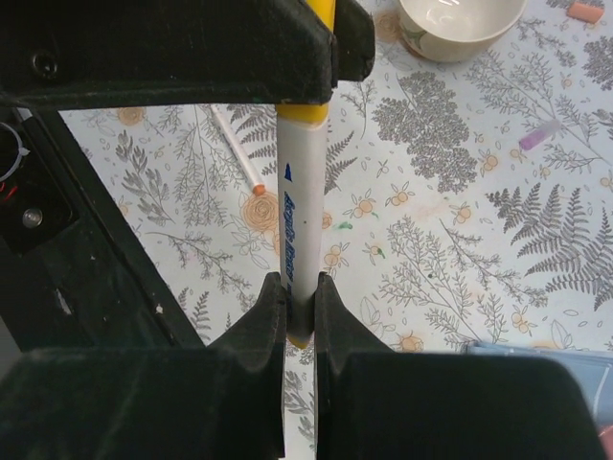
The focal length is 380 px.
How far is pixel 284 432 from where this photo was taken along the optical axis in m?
0.08

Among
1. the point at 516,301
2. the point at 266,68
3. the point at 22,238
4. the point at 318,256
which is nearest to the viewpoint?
the point at 266,68

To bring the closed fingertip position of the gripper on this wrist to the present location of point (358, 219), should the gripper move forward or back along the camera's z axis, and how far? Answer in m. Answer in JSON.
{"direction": "forward", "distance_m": 0.209}

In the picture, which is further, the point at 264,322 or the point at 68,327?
the point at 68,327

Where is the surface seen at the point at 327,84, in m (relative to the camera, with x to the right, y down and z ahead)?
(0.004, -0.029, 0.072)

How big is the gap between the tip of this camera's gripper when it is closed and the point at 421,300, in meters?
0.23

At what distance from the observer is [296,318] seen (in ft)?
0.42

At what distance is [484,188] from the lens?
0.36 metres

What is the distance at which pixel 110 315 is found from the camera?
1.154ft

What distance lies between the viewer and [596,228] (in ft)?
1.15

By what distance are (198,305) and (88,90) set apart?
11.15 inches

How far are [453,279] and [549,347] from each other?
10.2cm

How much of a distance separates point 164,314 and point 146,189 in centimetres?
12.4

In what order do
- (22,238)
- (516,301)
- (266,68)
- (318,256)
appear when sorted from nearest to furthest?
(266,68) → (318,256) → (516,301) → (22,238)

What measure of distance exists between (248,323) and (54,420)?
63mm

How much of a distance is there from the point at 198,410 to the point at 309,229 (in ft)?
0.26

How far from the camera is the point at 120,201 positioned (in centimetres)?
36.9

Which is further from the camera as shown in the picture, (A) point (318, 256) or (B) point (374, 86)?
(B) point (374, 86)

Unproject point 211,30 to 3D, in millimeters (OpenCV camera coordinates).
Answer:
(-19, -41, 75)

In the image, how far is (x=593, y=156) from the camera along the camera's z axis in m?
0.36

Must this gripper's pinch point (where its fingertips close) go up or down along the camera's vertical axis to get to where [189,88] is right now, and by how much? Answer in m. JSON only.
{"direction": "up", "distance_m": 0.051}

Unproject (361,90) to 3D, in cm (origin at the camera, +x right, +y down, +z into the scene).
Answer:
(5.6, -14.6, 38.2)

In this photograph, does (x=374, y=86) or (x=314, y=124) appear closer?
(x=314, y=124)

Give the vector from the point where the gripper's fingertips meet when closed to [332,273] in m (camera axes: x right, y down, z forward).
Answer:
(0.026, 0.017, 0.201)

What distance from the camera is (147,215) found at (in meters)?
0.37

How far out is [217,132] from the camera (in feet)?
1.24
